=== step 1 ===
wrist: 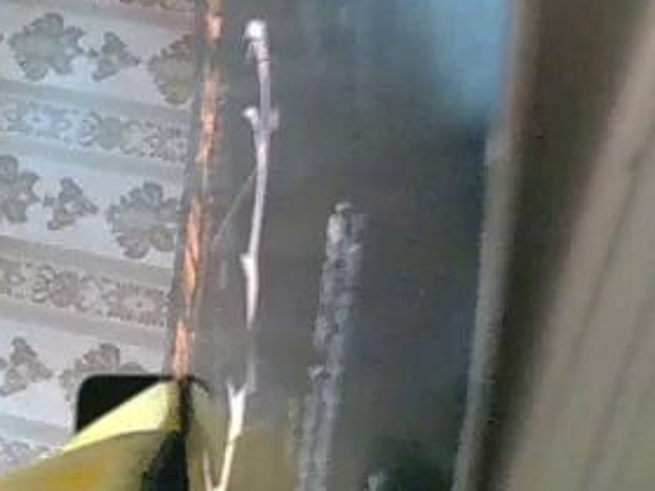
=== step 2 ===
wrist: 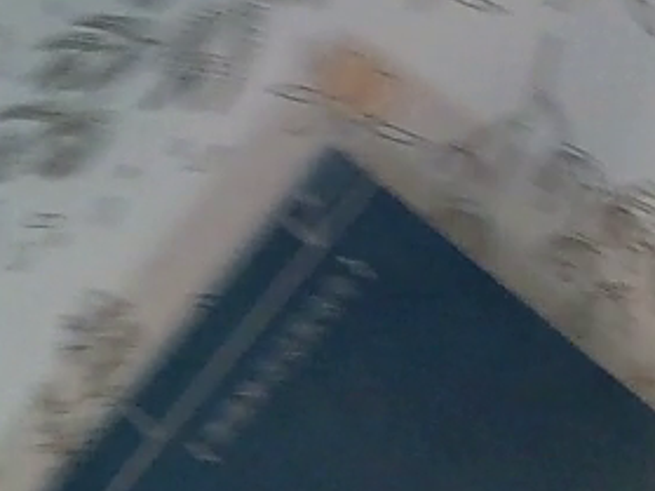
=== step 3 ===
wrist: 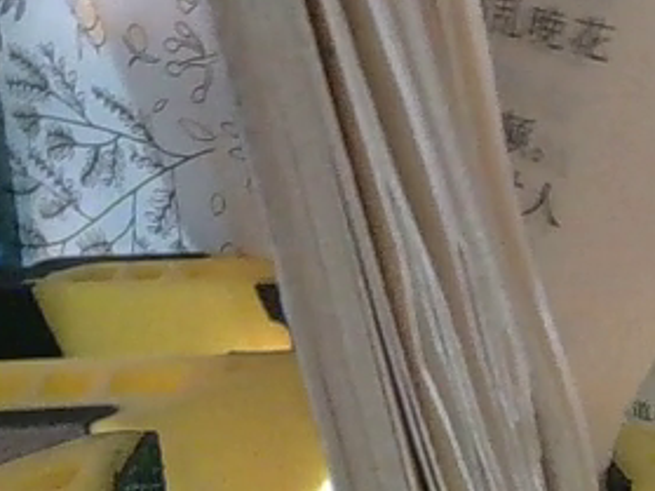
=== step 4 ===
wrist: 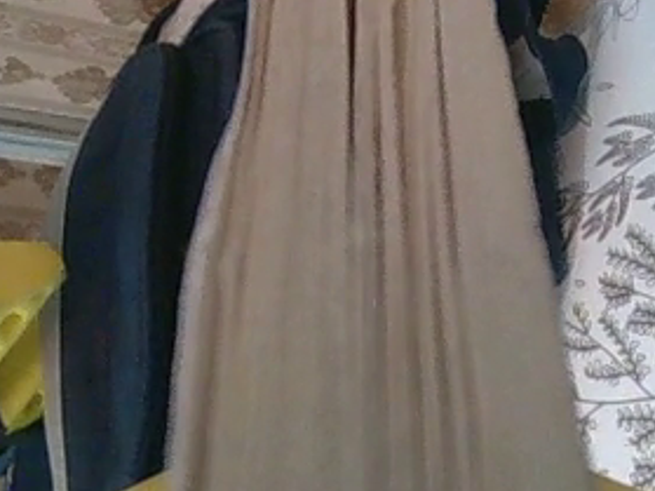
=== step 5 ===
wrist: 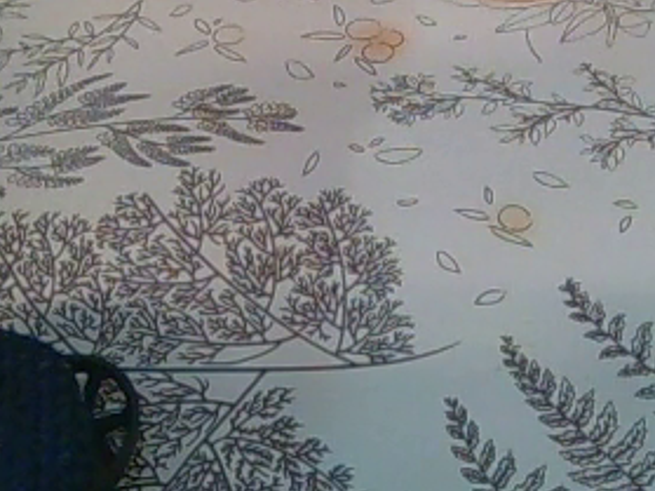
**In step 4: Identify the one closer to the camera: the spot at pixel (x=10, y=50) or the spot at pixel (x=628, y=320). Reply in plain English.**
Between the spot at pixel (x=10, y=50) and the spot at pixel (x=628, y=320), the one closer to the camera is the spot at pixel (x=628, y=320).

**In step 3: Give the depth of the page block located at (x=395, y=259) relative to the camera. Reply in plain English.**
The page block located at (x=395, y=259) lies at roughly 0.070m from the camera.

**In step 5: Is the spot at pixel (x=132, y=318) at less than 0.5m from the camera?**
yes

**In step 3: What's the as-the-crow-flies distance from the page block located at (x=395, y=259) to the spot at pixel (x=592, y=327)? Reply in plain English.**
Between the page block located at (x=395, y=259) and the spot at pixel (x=592, y=327), the distance is 0.066m.

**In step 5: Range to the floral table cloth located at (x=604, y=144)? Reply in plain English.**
The camera is separated from the floral table cloth located at (x=604, y=144) by 0.219m.

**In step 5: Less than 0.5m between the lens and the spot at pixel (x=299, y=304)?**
yes

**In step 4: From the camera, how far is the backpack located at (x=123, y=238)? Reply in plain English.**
The backpack located at (x=123, y=238) has a depth from the camera of 0.335m.

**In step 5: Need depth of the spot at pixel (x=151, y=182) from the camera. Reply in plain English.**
Along the camera's viewing axis, the spot at pixel (x=151, y=182) is 0.220m out.

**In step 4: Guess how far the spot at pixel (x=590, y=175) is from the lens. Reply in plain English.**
The camera depth at the spot at pixel (x=590, y=175) is 0.313m.

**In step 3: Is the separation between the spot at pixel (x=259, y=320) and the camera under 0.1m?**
no

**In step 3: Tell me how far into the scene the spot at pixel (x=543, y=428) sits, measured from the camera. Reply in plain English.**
Looking through the camera, the spot at pixel (x=543, y=428) is about 0.078m away.

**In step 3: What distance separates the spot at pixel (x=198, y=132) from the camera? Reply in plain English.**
In camera coordinates, the spot at pixel (x=198, y=132) has a depth of 0.202m.

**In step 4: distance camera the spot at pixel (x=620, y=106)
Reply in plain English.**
Seen from the camera, the spot at pixel (x=620, y=106) lies at a depth of 0.302m.

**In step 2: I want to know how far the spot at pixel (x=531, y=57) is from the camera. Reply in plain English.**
Along the camera's viewing axis, the spot at pixel (x=531, y=57) is 0.177m out.

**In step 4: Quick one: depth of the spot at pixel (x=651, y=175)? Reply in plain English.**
Measured from the camera, the spot at pixel (x=651, y=175) is 0.289m away.

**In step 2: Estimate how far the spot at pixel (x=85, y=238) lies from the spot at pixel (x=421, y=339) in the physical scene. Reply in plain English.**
Measured in 3D, the distance from the spot at pixel (x=421, y=339) to the spot at pixel (x=85, y=238) is 0.074m.

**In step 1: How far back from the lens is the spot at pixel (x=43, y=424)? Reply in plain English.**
The image puts the spot at pixel (x=43, y=424) at a depth of 0.776m.

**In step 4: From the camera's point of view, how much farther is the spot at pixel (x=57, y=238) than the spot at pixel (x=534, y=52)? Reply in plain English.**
The distance from the camera to the spot at pixel (x=57, y=238) minus the distance to the spot at pixel (x=534, y=52) comes out to 0.069m.

